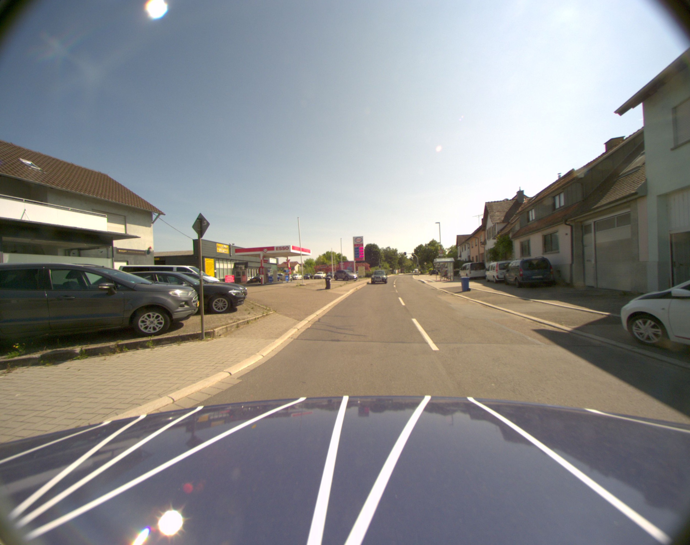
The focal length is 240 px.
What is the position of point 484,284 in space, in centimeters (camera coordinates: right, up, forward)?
(938, -64, 1639)

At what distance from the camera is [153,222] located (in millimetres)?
19350

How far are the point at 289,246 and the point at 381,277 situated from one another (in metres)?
11.9

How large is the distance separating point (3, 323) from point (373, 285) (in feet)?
63.4

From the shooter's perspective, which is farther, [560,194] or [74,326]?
[560,194]

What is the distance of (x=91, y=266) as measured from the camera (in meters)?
12.3

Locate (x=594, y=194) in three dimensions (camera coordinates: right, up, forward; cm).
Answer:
(1221, 395, 1190)

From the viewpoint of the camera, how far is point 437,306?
9.56m

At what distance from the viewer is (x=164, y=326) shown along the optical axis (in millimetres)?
5272

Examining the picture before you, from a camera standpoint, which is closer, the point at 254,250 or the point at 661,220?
the point at 661,220

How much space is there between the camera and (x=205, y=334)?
594 cm

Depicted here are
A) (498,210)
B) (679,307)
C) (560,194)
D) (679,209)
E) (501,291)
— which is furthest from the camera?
(498,210)

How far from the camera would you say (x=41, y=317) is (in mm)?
4428

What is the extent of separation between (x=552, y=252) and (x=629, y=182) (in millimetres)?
6852

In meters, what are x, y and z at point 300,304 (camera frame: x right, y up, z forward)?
(-2.23, -1.42, 11.90)

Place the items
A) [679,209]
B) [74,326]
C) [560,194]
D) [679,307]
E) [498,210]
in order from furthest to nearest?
[498,210] → [560,194] → [679,209] → [74,326] → [679,307]

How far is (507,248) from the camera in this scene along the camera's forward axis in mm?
26009

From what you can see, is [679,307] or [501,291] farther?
[501,291]

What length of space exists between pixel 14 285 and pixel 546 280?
21.9 meters

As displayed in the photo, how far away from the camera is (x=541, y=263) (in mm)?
14321

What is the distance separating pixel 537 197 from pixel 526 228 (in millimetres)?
2294

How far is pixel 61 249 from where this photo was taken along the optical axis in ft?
44.5

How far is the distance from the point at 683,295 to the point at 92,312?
33.8ft
